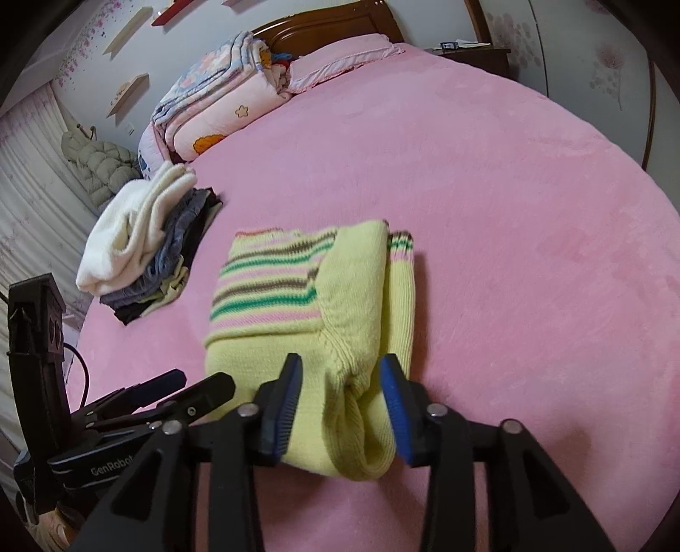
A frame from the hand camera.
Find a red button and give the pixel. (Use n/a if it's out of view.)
n/a
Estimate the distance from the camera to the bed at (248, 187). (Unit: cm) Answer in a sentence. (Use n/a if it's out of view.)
The depth is 47.3 cm.
